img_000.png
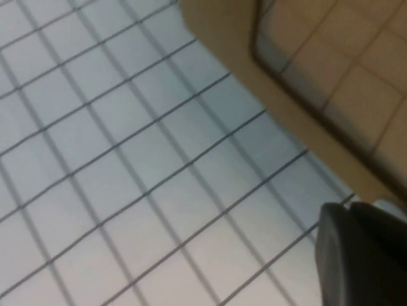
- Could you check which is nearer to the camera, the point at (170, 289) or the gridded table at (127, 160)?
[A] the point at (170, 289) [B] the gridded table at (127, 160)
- A
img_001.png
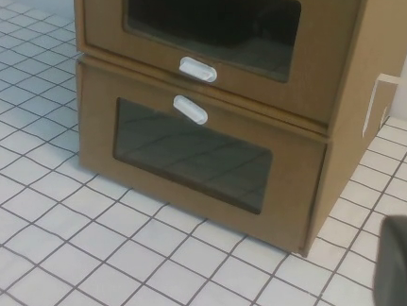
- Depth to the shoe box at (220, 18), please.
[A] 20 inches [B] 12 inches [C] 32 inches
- A
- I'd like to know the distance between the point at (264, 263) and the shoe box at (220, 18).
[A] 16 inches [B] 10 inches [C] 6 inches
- B
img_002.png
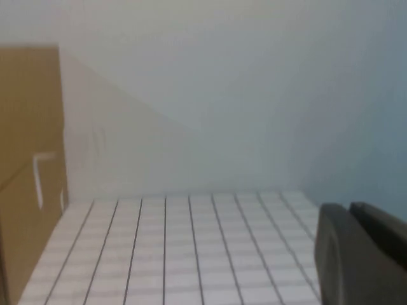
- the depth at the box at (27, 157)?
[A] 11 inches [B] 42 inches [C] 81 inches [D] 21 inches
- D
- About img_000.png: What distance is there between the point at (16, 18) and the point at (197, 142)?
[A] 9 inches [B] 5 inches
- A
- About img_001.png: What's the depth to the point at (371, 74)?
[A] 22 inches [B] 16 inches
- A
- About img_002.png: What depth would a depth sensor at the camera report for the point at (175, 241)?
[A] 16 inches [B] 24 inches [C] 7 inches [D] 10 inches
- B
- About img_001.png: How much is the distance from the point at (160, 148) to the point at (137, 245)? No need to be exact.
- 4 inches
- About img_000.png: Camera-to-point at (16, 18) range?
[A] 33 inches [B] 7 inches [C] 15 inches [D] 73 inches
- C
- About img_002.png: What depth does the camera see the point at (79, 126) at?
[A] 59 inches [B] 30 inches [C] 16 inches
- B
